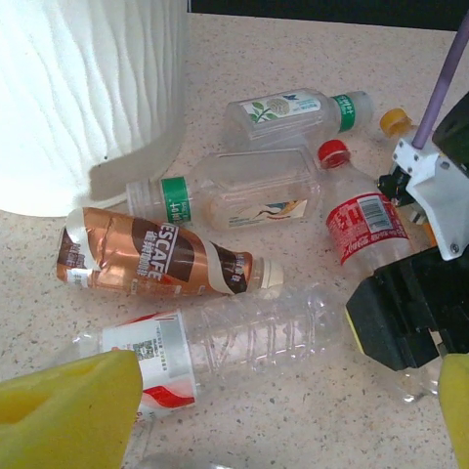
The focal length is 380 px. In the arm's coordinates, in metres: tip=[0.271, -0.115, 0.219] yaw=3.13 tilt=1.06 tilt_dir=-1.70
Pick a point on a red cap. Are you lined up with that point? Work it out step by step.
Red cap: at (334, 153)
Going straight down, the gripper lands at: (229, 441)
Error right in the picture: about 0.079 m
Error up in the picture: about 0.252 m
Picture right, in the arm's axes = (cos(yaw), sin(yaw)) = (cos(3.13), sin(3.13)) = (-1.000, 0.012)
Picture up, in the arm's axes = (-sin(yaw), cos(yaw)) = (-0.012, -1.000)
Move = error right * picture right + error up * picture up = 0.079 * (-1.000, 0.012) + 0.252 * (-0.012, -1.000) = (-0.082, -0.251) m
New position = tip + move = (0.271, -0.115) + (-0.082, -0.251) = (0.189, -0.366) m
Length of the move = sqrt((-0.082)^2 + (-0.251)^2) = 0.264 m
Lined up (within 0.02 m)? 0.264 >= 0.02, so no
